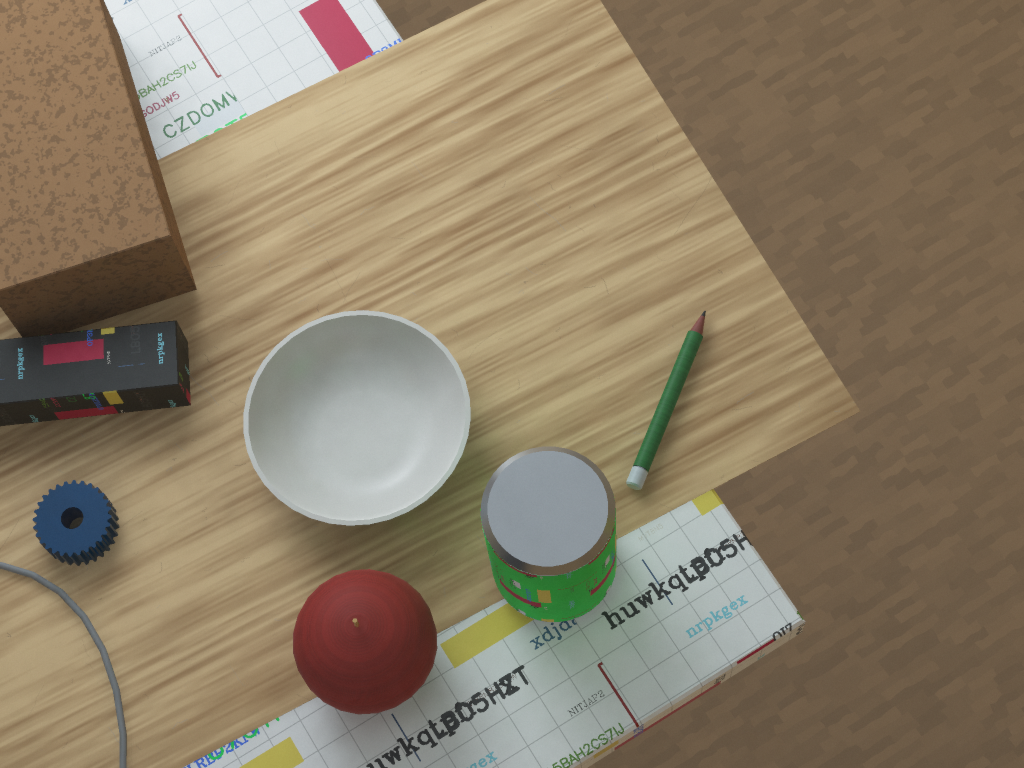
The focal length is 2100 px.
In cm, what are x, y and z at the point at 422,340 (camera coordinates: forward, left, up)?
(127.1, 5.4, 2.6)

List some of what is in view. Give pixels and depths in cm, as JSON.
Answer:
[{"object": "gear", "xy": [72, 508], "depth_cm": 125.5}, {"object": "bowl", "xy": [356, 417], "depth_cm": 128.2}]

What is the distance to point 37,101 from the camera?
128.2cm

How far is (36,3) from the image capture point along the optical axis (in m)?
1.307

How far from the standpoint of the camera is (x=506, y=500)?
1.147 meters

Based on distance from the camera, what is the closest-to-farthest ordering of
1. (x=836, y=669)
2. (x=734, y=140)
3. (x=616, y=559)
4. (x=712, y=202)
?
(x=616, y=559) < (x=712, y=202) < (x=836, y=669) < (x=734, y=140)

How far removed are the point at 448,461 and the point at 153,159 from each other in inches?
10.77

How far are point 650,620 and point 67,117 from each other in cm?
46.5

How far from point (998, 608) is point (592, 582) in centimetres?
87.4

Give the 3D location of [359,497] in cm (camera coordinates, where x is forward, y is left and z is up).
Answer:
(126.0, 9.2, -6.8)

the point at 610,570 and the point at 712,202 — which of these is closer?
the point at 610,570

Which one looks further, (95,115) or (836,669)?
(836,669)

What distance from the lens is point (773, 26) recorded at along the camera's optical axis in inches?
85.65

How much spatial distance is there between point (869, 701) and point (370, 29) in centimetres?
86.2

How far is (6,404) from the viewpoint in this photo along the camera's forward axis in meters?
1.262

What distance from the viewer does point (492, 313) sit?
130.6cm

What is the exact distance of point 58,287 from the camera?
1259 millimetres

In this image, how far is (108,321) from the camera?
1.317 meters
